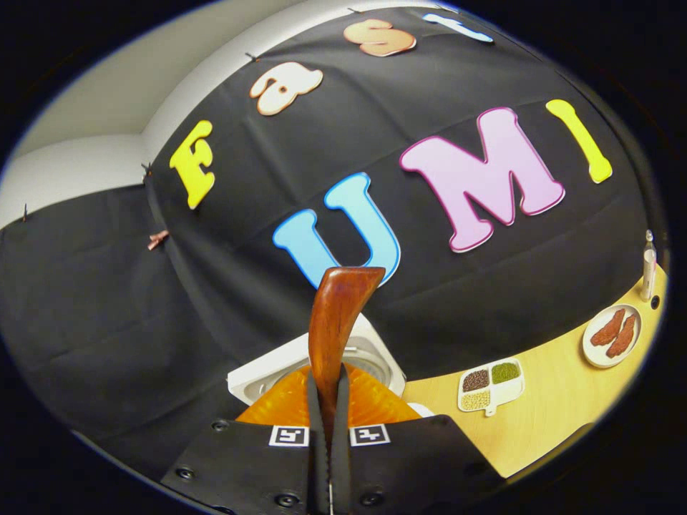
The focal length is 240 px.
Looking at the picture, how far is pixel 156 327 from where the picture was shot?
2.338ft

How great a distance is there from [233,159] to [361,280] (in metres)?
0.730

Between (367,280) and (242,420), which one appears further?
(367,280)

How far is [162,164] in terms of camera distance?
688mm

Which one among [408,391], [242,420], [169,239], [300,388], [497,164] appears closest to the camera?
[242,420]

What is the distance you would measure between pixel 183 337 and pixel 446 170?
43.82 inches

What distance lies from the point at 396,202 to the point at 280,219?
32.2 cm

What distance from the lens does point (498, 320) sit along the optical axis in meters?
0.495

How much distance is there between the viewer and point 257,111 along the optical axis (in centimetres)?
53.8

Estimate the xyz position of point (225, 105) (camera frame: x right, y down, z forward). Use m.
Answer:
(-0.416, -0.647, 0.573)

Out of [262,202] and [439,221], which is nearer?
[439,221]

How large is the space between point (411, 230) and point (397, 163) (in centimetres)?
18.2

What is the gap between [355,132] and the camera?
1.580 ft

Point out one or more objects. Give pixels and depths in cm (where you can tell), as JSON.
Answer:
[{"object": "spoon handle", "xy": [335, 322], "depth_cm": 10.1}, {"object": "cooker lid", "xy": [273, 366]}]

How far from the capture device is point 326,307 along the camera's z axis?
10.0 cm

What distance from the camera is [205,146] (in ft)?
2.065

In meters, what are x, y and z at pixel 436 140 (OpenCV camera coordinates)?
(0.217, -0.303, 0.428)

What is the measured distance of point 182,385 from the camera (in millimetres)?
693
